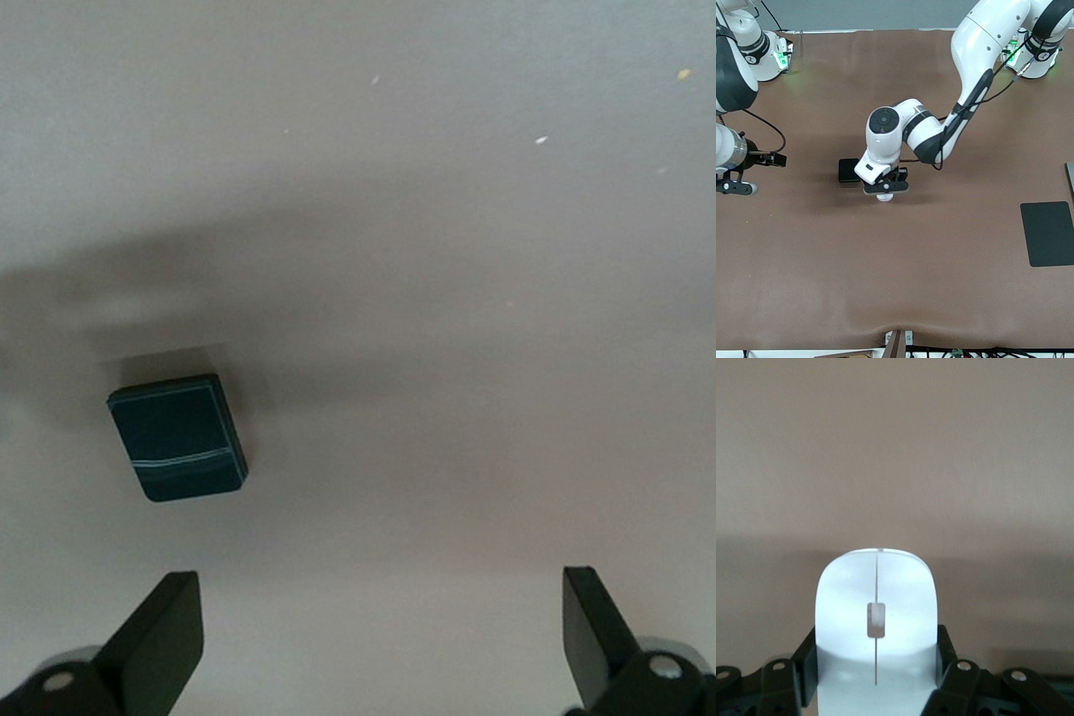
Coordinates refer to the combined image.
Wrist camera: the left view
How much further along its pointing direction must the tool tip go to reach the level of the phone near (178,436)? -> About 23.8 centimetres
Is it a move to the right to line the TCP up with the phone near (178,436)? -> No
